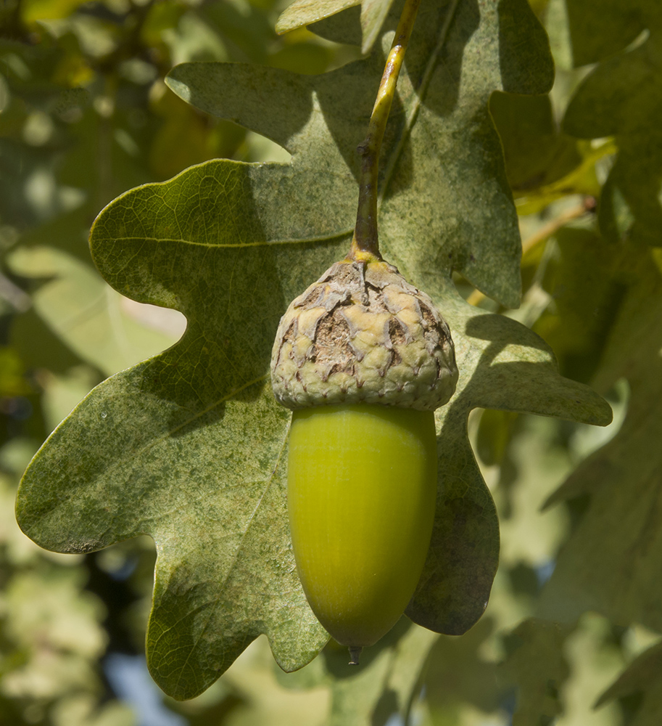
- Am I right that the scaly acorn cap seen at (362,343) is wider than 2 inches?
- No.
